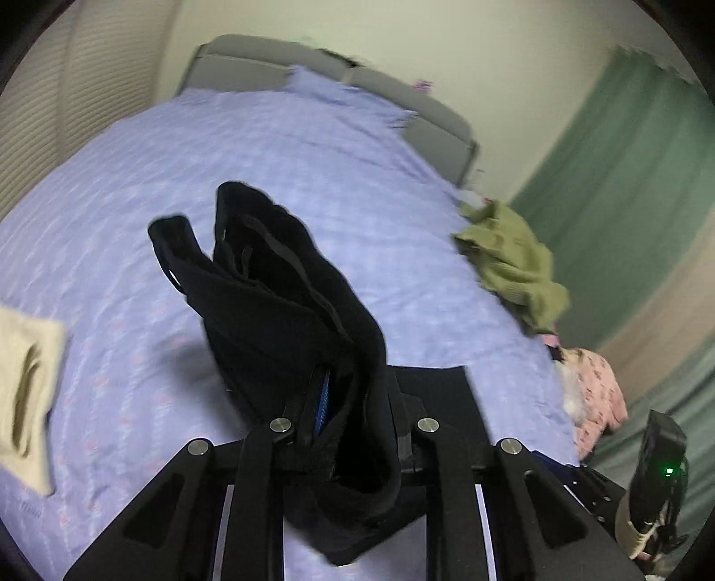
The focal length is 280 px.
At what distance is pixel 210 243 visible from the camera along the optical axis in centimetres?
43.4

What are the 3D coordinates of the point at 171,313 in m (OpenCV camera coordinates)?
(-0.259, 0.013, 0.332)

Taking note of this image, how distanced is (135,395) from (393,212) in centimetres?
78.1

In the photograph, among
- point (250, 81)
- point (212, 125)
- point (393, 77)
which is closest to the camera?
point (212, 125)

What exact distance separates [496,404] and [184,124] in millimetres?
1239

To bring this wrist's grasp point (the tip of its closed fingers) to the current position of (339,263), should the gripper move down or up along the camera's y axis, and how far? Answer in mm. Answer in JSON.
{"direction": "up", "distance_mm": 119}

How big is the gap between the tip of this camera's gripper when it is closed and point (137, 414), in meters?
0.30

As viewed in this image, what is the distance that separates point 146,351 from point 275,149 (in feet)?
2.40

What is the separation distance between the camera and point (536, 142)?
4.626ft

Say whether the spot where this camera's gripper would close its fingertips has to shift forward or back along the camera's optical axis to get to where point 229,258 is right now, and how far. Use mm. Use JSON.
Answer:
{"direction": "forward", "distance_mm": 52}

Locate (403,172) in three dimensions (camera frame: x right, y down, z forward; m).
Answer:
(0.222, -0.576, 1.086)

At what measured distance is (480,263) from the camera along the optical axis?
2.657 ft

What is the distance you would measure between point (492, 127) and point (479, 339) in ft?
5.49

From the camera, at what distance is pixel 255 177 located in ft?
2.00

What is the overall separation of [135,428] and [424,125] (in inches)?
66.02

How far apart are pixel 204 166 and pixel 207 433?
61.4 centimetres

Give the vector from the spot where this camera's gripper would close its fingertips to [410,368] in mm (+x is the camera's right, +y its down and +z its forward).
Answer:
(102, 76, 335)

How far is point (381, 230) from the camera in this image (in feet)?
2.30

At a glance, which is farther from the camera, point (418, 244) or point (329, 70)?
point (329, 70)

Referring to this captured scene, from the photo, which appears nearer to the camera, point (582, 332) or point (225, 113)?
point (225, 113)

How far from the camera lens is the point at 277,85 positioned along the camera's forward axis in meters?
1.01

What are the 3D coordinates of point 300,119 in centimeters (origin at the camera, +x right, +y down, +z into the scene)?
(-20.8, -73.8, 89.7)

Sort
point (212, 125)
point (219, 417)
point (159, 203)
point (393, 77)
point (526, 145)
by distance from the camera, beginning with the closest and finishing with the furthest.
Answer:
point (219, 417), point (159, 203), point (212, 125), point (393, 77), point (526, 145)

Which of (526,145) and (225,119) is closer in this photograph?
(225,119)

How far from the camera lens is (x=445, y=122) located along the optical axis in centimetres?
129.5

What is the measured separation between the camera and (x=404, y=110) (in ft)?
3.84

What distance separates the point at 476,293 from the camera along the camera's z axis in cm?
73.7
